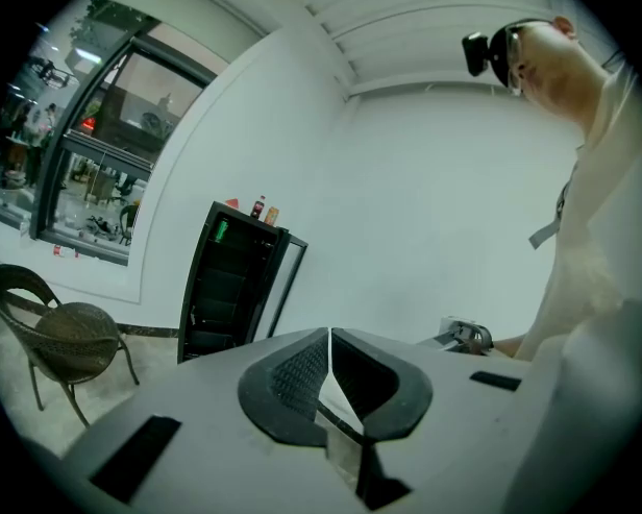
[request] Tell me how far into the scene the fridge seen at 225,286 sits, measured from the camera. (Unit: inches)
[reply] ~37.5 inches
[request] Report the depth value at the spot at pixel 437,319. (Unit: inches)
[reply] ~23.9 inches
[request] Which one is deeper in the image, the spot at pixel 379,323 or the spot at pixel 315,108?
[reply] the spot at pixel 315,108
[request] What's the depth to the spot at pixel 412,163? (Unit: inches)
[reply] ~32.8 inches
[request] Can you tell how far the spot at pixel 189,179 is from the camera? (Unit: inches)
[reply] ~27.2 inches
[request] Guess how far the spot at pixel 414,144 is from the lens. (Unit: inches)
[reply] ~33.3 inches
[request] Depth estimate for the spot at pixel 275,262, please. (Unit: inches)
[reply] ~30.8 inches
